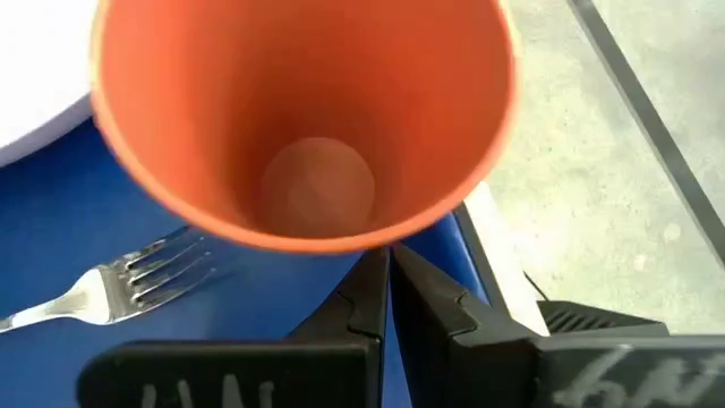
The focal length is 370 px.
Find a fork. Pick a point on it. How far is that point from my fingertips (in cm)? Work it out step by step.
Where the fingertips would meet: at (397, 264), depth ≈ 10.9 cm
Fork: at (127, 287), depth ≈ 15.5 cm
Ahead = object depth - fingertip depth = 15.5 - 10.9 = 4.6 cm
Right of the fingertips ≈ -11.0 cm
Down from the fingertips ≈ 1.8 cm
Distance = sqrt(ahead^2 + right^2 + down^2) = sqrt(4.6^2 + (-11.0)^2 + 1.8^2) = 12.1 cm
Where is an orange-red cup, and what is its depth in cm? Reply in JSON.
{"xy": [303, 115], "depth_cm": 14.1}
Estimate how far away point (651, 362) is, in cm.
3.5
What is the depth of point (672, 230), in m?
1.02
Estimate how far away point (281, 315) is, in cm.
16.1
